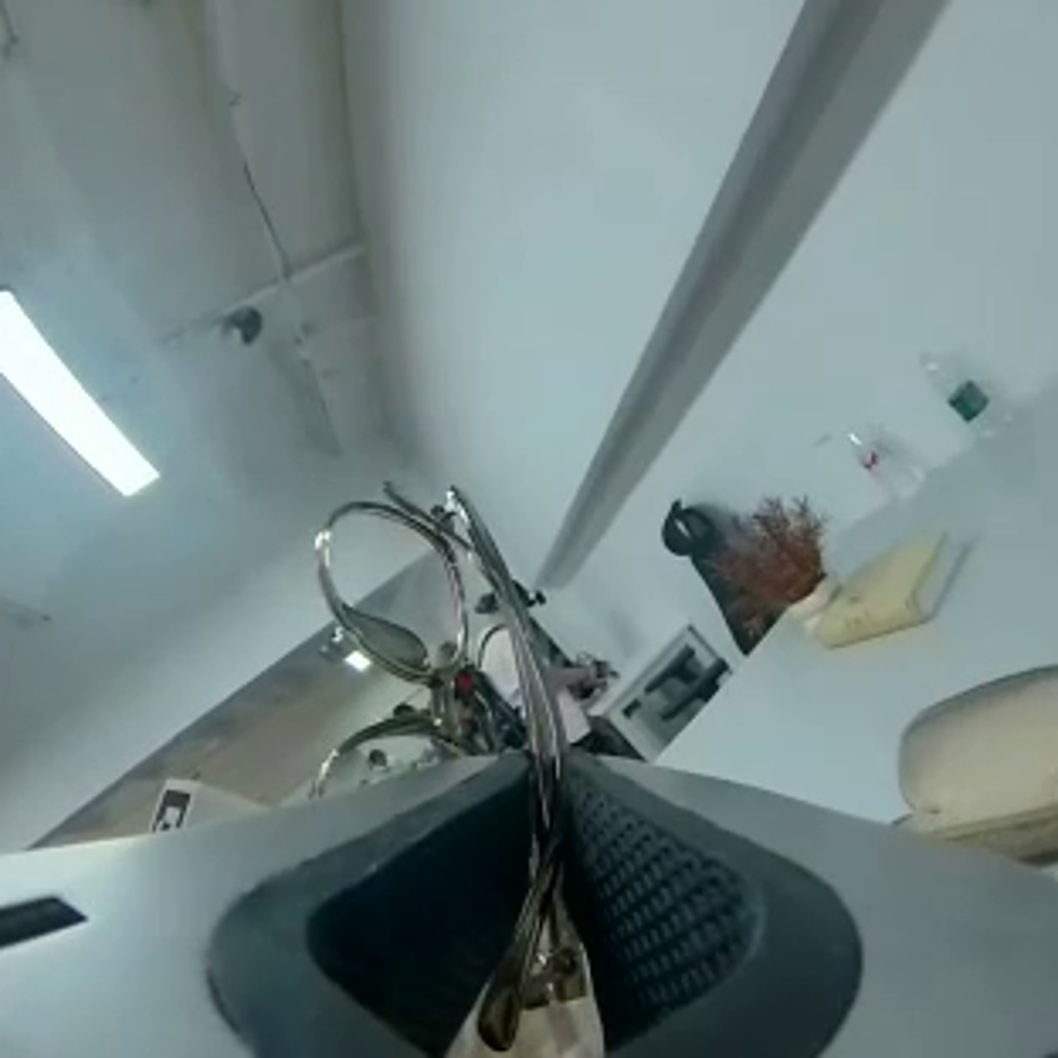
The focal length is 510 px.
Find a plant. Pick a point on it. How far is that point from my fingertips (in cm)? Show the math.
Where the fingertips would meet: at (520, 750), depth ≈ 10.7 cm
Plant: at (774, 554), depth ≈ 81.3 cm
Ahead = object depth − fingertip depth = 81.3 − 10.7 = 70.6 cm
Right of the fingertips ≈ 37.7 cm
Down from the fingertips ≈ 2.3 cm
Distance = √(ahead² + right² + down²) = √(70.6² + 37.7² + 2.3²) = 80.1 cm
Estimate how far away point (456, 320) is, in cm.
199.1
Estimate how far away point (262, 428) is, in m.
2.859
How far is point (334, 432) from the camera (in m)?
3.163
